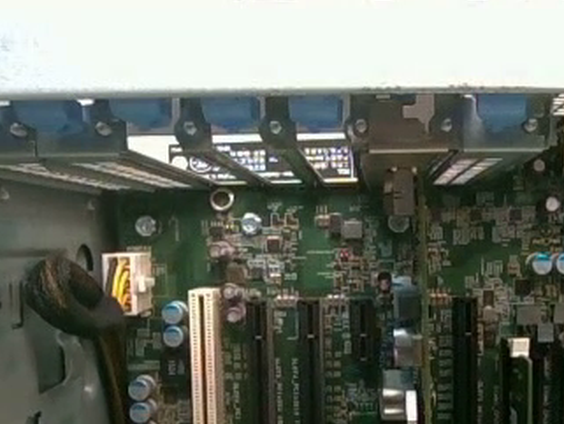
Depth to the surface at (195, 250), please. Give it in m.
The surface at (195, 250) sits about 0.283 metres away.
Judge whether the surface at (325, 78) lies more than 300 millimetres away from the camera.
no
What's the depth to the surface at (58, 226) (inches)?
9.9 inches or so.
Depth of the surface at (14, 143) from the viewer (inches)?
Close to 7.0 inches.
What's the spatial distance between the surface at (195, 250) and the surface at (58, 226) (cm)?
roughly 5.3 centimetres
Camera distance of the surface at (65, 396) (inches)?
Maybe 9.8 inches.
